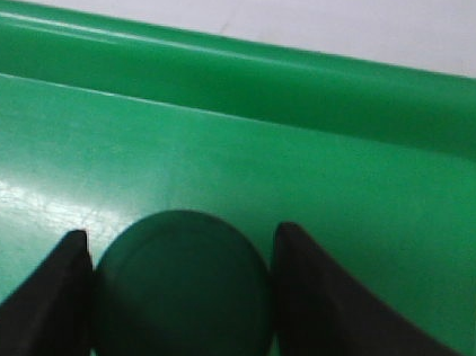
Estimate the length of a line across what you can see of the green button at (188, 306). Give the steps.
Real size: about 3.2 cm
Edge pixels: (95, 306), (270, 306)
Apparent size = 270 - 95 = 175 px
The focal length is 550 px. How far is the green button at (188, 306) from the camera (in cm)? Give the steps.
Distance from the camera = focal length * real size / apparent size = 550 * 3.2 / 175 = 10.1 cm
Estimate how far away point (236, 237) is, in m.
0.107
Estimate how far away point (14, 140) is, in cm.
18.9
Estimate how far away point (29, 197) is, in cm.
18.5
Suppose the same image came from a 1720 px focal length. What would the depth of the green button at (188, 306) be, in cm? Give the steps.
Distance from the camera = focal length * real size / apparent size = 1720 * 3.2 / 175 = 31.5 cm
